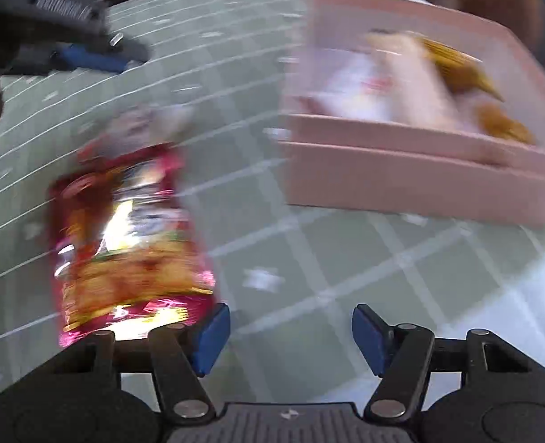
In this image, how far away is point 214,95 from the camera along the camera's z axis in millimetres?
273

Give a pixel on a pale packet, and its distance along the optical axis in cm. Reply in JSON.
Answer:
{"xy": [146, 119], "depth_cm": 26.3}

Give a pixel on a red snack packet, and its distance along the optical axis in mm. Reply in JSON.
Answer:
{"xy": [128, 238], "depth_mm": 188}

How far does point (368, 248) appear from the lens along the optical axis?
18.8 cm

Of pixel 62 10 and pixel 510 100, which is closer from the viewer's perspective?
pixel 62 10

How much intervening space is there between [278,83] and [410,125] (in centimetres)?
16.0

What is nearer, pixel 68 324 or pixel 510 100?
pixel 68 324

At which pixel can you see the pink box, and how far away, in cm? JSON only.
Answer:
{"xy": [419, 171], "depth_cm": 16.9}

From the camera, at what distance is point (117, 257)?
0.181 meters

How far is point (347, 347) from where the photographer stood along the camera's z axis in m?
0.159

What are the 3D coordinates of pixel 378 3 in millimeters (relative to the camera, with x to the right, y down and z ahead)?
(96, -205, 253)

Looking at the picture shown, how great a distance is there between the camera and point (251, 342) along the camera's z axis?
0.537 feet

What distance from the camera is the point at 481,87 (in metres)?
0.222

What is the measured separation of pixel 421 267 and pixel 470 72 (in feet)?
0.522

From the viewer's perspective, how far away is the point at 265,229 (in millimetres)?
198

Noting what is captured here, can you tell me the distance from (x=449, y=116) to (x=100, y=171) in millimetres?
245

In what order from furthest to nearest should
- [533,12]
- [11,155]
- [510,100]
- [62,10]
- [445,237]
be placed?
[533,12] → [11,155] → [510,100] → [445,237] → [62,10]

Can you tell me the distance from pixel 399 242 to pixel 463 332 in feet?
0.217

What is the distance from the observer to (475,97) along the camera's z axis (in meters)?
0.218

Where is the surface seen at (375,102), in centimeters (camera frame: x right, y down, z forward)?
(6.6, -7.7, 19.9)
